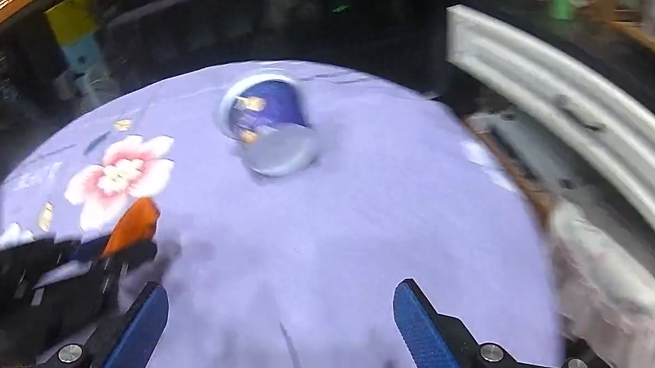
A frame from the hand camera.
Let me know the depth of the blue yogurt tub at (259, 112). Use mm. ~276 mm
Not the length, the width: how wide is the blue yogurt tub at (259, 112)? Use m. ~0.065 m
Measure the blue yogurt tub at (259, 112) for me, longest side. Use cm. ~9.5 cm
